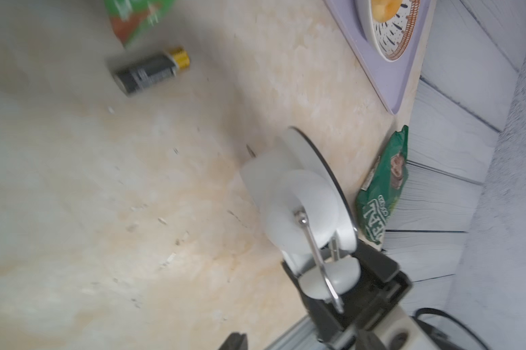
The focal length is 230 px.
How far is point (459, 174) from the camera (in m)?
0.632
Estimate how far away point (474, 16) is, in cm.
53.8
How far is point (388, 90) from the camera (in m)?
0.452
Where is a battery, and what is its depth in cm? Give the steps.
Location: (149, 71)
Edge pixels: (117, 85), (187, 54)
Apparent size = √((187 - 117)² + (85 - 54)²) = 77 px
Actual size ≈ 4.9 cm
Depth = focal length × actual size / apparent size = 230 × 4.9 / 77 = 14.6 cm
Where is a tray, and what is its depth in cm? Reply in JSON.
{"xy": [388, 83], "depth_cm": 44.0}
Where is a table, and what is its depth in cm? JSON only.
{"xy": [86, 223], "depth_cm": 15.1}
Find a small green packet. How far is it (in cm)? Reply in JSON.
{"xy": [135, 16], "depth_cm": 11.5}
